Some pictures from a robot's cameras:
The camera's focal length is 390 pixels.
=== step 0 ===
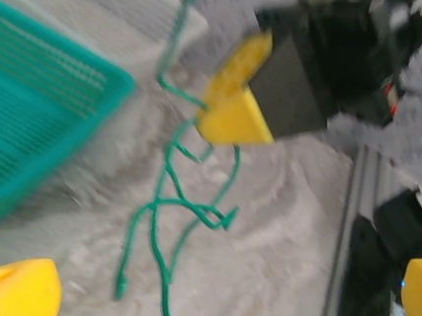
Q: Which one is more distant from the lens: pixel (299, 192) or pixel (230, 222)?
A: pixel (299, 192)
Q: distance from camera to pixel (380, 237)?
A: roughly 50.9 cm
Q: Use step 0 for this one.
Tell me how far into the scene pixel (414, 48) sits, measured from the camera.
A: roughly 22.0 cm
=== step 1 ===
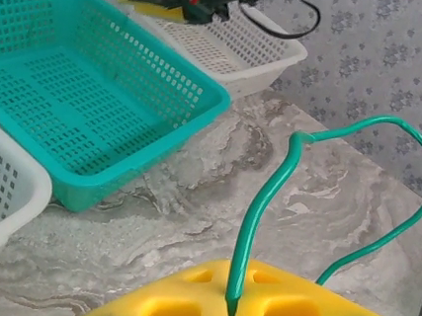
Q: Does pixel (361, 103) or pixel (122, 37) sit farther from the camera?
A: pixel (361, 103)
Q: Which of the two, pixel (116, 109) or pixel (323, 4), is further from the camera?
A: pixel (323, 4)
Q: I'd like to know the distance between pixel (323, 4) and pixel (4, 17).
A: roughly 53.9 cm
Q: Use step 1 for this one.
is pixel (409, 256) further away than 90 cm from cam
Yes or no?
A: no
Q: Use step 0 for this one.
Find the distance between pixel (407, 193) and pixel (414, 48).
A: roughly 30.1 cm
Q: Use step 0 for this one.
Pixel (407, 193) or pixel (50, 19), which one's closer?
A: pixel (407, 193)
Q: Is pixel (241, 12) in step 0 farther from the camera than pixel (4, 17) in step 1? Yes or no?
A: yes
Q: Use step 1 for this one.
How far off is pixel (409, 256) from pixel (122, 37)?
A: roughly 53.8 cm
